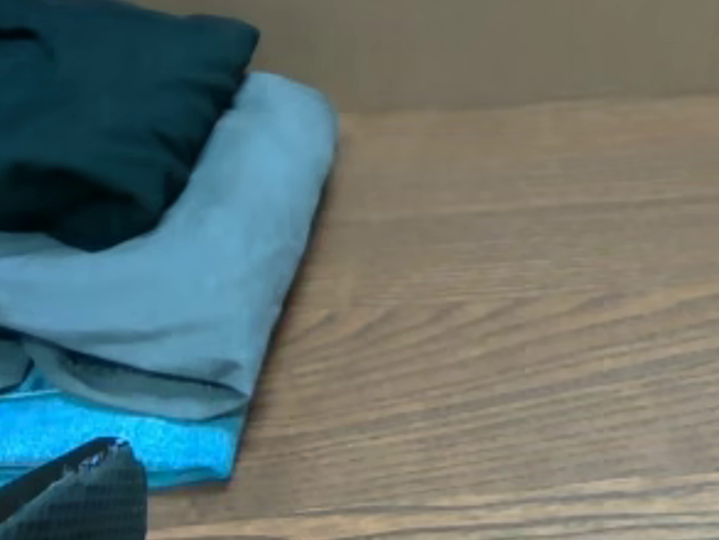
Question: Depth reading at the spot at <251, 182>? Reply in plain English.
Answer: I'd say 40.5cm.

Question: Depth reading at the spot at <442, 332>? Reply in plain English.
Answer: I'd say 38.7cm.

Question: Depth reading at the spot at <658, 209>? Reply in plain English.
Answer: I'd say 45.3cm.

